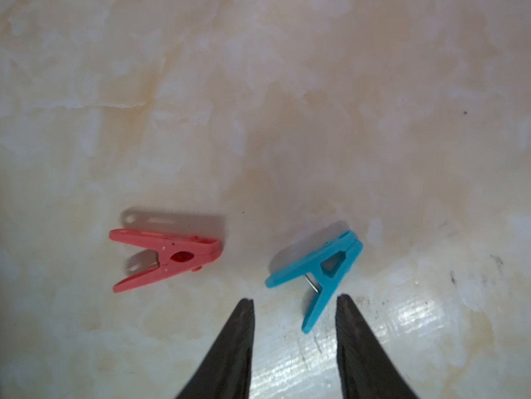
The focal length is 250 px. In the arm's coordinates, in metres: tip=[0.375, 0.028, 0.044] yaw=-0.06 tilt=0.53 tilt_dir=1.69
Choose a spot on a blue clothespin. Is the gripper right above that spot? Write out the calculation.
Blue clothespin: pixel (317, 271)
Spot straight below the gripper: (305, 279)
Gap right in the picture: about 0.007 m
Gap up in the picture: about 0.006 m
Picture right, in the arm's axes = (cos(yaw), sin(yaw)) = (cos(-0.06), sin(-0.06)) = (0.998, -0.060)
Picture up, in the arm's axes = (-sin(yaw), cos(yaw)) = (0.060, 0.998)
Move = gap right * picture right + gap up * picture up = 0.007 * (0.998, -0.060) + 0.006 * (0.060, 0.998) = (0.007, 0.006) m
Goal = tip + move = (0.375, 0.028) + (0.007, 0.006) = (0.382, 0.034) m
Length of the move = sqrt(0.007^2 + 0.006^2) = 0.009 m
Lined up (within 0.02 m)? 0.009 < 0.02, so yes
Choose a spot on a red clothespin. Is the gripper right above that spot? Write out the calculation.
Red clothespin: pixel (167, 256)
Spot straight below the gripper: (305, 279)
Gap right in the picture: about -0.069 m
Gap up in the picture: about 0.012 m
Picture right, in the arm's axes = (cos(yaw), sin(yaw)) = (cos(-0.06), sin(-0.06)) = (0.998, -0.060)
Picture up, in the arm's axes = (-sin(yaw), cos(yaw)) = (0.060, 0.998)
Move = gap right * picture right + gap up * picture up = -0.069 * (0.998, -0.060) + 0.012 * (0.060, 0.998) = (-0.068, 0.016) m
Goal = tip + move = (0.375, 0.028) + (-0.068, 0.016) = (0.307, 0.044) m
Length of the move = sqrt((-0.068)^2 + 0.016^2) = 0.070 m
Lined up (within 0.02 m)? 0.070 >= 0.02, so no
